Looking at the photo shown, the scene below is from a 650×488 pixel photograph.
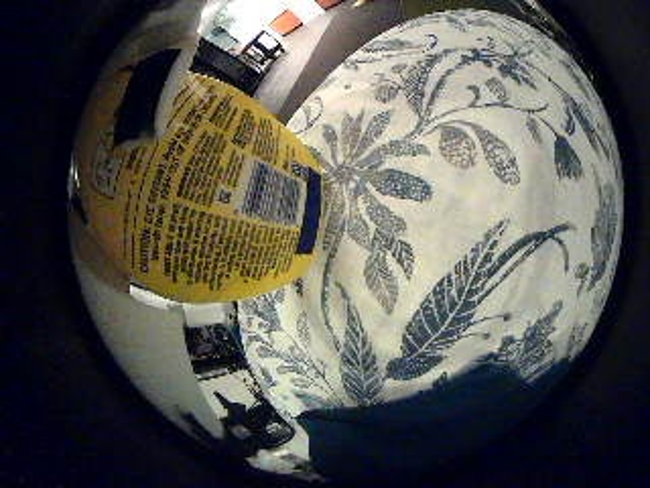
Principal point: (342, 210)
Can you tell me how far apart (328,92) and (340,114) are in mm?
38

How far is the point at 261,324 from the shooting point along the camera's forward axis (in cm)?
12.1

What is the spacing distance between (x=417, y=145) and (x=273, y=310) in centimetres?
17.3

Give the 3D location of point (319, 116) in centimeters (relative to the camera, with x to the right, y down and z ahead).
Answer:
(-2.3, -7.4, 12.0)

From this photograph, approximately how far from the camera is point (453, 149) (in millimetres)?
67

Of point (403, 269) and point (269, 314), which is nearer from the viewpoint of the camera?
point (403, 269)

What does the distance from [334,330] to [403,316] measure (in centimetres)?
4.9

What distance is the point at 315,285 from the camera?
0.318 feet

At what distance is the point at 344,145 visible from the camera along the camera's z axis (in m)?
0.102

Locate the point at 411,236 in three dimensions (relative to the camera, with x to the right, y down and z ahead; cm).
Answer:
(3.3, 1.7, 7.3)

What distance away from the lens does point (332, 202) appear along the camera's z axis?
10.1 centimetres

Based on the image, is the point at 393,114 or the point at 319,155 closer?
the point at 393,114

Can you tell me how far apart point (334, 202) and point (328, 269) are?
0.145ft

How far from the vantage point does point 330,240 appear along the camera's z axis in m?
0.097

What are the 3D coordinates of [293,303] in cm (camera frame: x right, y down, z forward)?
(-4.2, 8.0, 10.4)

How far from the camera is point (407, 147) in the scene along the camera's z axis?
0.080m

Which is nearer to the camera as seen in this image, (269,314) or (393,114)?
(393,114)

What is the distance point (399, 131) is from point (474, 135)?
4.3cm

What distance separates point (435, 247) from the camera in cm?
6.6

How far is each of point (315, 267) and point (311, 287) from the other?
16mm

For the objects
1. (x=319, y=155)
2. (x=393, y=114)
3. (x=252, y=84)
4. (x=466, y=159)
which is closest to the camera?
(x=466, y=159)

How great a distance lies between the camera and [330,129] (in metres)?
0.111

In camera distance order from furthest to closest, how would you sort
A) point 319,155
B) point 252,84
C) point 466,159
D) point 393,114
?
1. point 252,84
2. point 319,155
3. point 393,114
4. point 466,159
